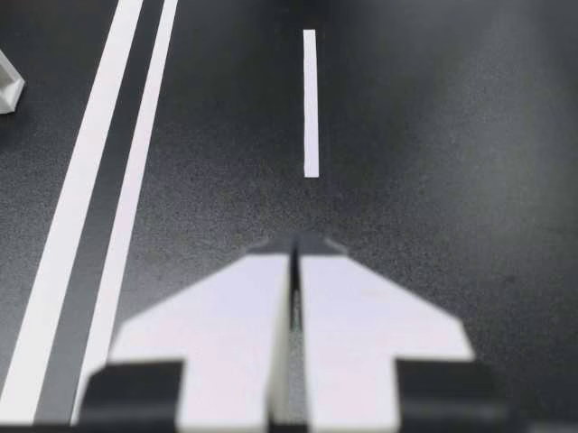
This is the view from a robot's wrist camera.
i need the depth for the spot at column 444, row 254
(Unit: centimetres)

30.6 centimetres

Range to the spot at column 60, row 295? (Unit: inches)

11.8 inches

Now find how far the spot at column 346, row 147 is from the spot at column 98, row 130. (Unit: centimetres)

15.6 centimetres

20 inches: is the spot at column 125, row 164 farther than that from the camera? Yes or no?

No

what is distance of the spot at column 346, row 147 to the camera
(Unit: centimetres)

35.0 centimetres

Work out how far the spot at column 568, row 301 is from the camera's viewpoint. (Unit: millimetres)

289 millimetres

